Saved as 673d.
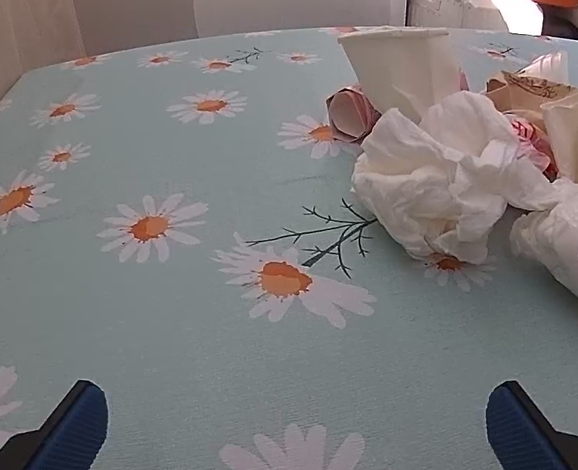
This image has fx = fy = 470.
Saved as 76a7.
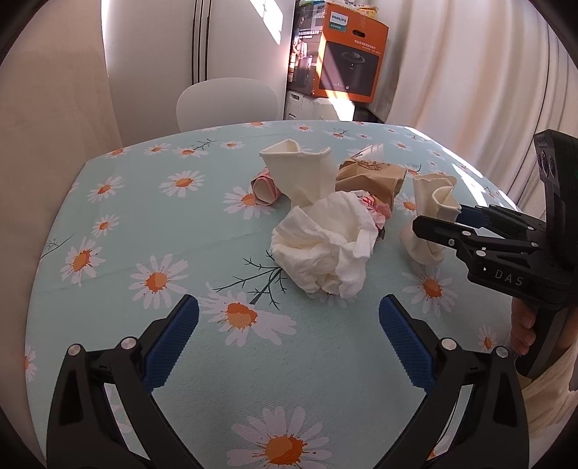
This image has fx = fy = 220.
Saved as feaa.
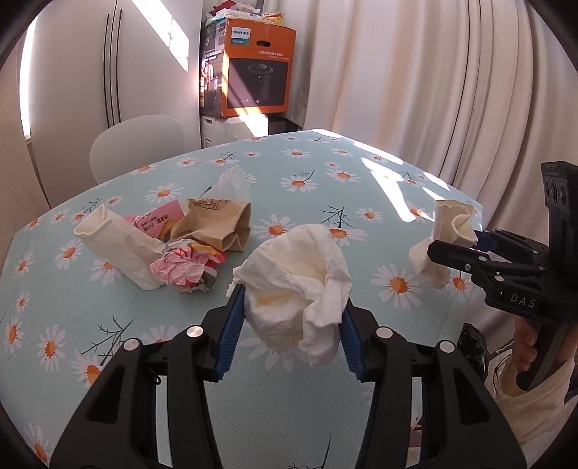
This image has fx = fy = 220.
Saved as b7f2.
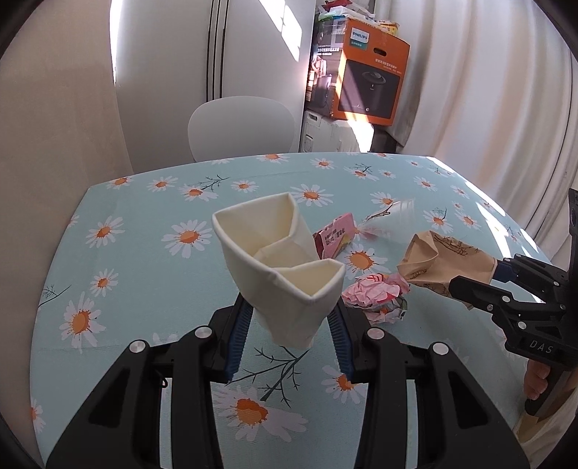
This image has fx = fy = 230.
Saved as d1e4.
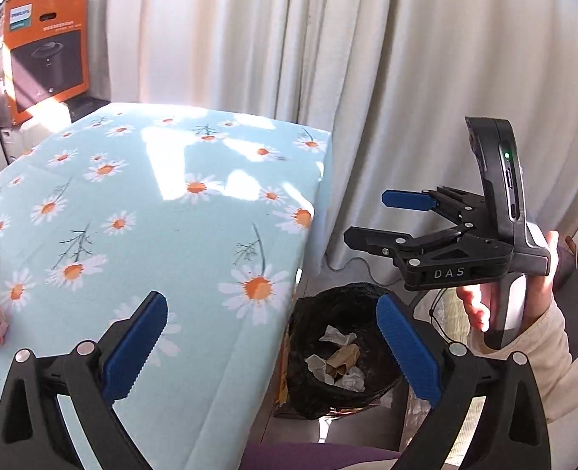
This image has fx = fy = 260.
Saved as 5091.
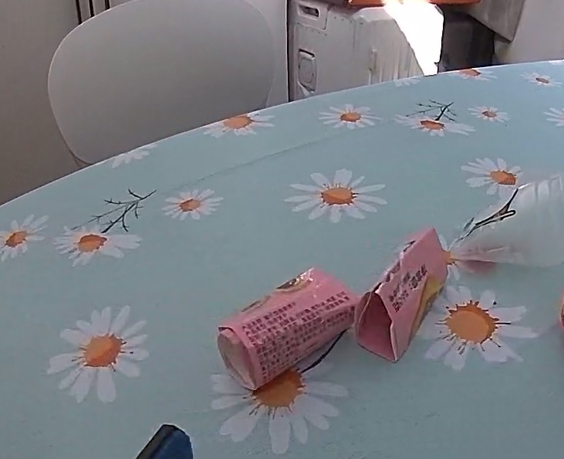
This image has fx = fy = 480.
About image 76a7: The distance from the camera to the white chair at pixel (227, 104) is 70.4 cm.
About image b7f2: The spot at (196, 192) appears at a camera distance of 31.5 cm.
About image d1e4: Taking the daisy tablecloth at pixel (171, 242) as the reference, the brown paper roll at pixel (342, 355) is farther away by 30.2 cm.
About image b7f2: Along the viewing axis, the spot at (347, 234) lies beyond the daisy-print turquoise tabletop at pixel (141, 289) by 6.1 cm.
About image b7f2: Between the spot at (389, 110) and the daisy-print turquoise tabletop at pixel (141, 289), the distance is 131.2 cm.
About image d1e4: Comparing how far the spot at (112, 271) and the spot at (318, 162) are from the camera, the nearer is the spot at (112, 271).
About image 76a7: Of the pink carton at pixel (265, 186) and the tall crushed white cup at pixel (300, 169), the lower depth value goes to the tall crushed white cup.
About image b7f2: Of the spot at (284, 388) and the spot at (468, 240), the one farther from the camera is the spot at (468, 240).
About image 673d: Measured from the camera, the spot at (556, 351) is 15.8 cm away.
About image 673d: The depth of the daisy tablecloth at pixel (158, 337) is 17.0 cm.
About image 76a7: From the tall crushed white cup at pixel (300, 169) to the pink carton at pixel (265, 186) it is 7.1 cm.
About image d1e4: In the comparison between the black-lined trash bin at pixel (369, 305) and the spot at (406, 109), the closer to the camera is the black-lined trash bin at pixel (369, 305).
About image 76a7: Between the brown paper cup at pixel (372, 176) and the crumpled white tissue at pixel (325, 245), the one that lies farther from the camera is the brown paper cup.
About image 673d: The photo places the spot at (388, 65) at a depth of 20.8 cm.
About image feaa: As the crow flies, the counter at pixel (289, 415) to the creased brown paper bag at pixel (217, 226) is 17.0 cm.
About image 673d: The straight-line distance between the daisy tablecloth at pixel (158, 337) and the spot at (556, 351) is 15.6 cm.
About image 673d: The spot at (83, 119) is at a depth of 33.5 cm.
